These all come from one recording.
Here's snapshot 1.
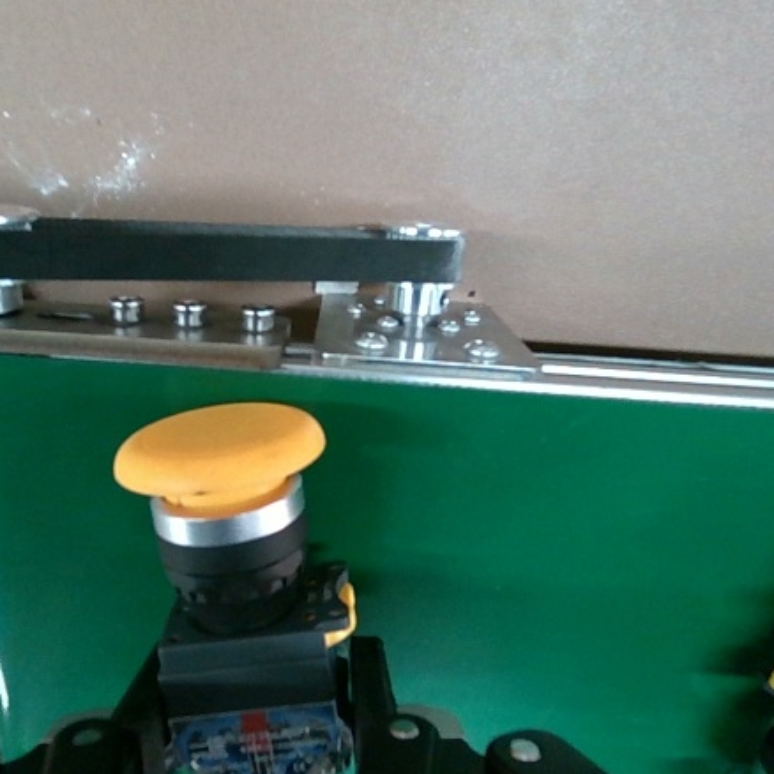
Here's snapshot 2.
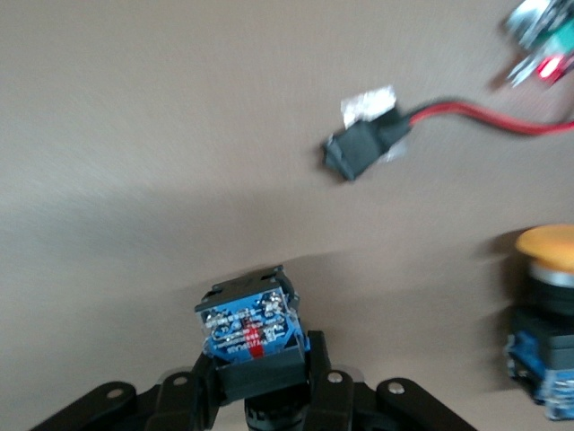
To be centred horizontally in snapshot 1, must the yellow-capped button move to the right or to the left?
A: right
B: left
A

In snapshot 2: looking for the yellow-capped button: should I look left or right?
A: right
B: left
A

